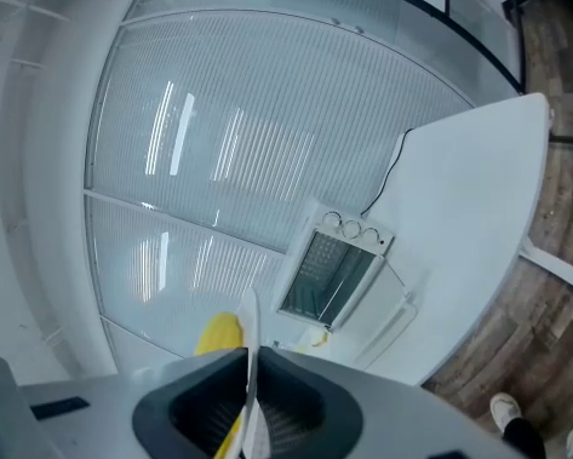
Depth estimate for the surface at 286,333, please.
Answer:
0.974 metres
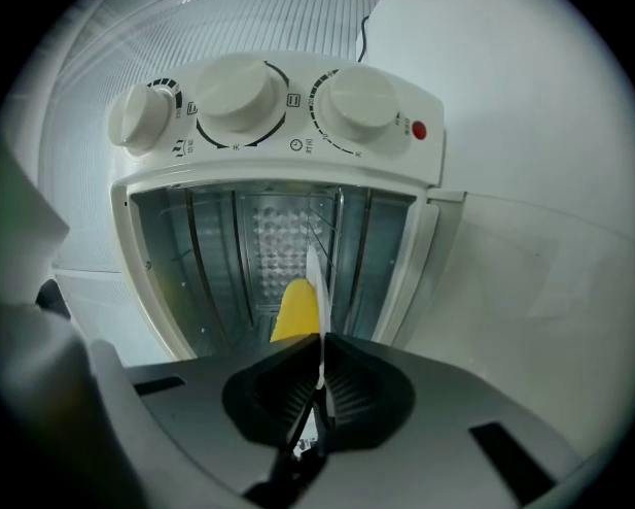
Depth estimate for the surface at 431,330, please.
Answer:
0.126 metres
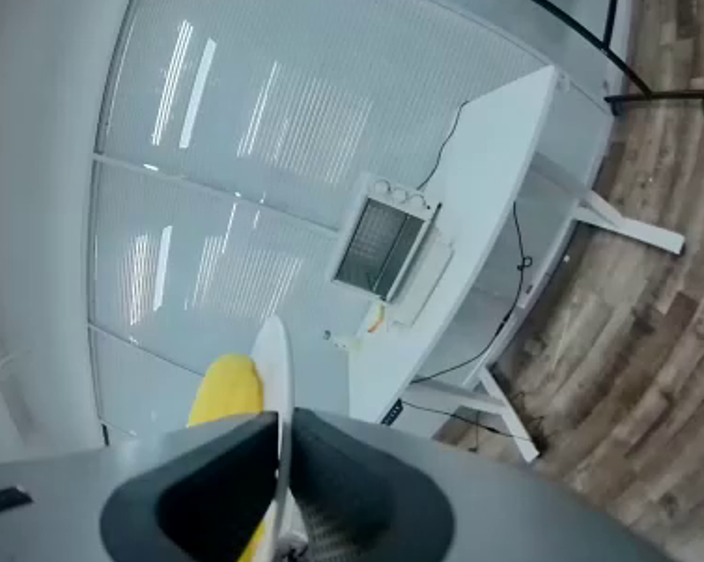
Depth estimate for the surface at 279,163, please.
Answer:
1.126 metres
